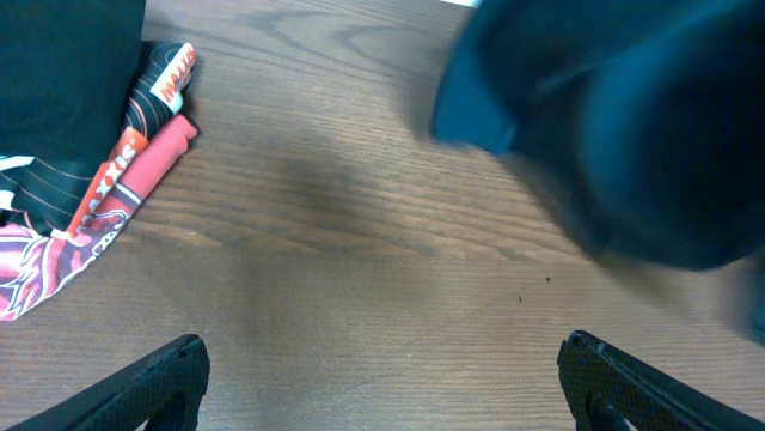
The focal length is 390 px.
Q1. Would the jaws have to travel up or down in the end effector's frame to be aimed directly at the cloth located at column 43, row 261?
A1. The gripper should go down.

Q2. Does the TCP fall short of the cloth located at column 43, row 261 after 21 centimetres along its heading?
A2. No

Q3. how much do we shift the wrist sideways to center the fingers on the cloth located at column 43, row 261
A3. Estimate: 221 millimetres to the left.

